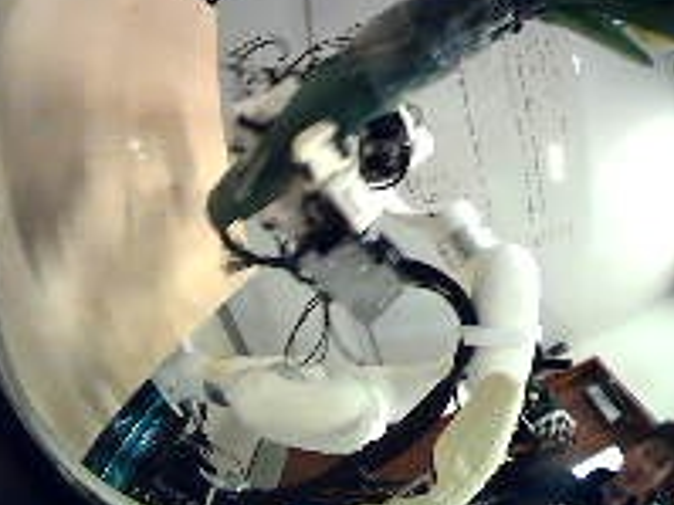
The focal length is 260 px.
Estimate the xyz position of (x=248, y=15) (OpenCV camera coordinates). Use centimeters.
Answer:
(-46.5, -93.8, 79.7)

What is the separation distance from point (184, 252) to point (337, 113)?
570 millimetres

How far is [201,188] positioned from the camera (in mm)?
630

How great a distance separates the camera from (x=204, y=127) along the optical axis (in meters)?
0.628

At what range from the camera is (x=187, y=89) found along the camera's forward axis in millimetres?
536

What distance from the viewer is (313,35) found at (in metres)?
0.761

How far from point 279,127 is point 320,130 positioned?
0.105 ft

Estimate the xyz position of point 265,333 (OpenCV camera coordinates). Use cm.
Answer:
(-37.2, 42.5, 137.7)

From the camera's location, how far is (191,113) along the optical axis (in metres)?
0.566

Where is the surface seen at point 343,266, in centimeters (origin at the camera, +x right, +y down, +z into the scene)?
(0.4, 0.9, 16.8)

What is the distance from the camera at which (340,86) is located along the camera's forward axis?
111 mm

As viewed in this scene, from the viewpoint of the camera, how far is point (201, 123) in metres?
0.612

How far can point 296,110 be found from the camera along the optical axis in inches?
5.03

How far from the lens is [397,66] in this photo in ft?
0.313
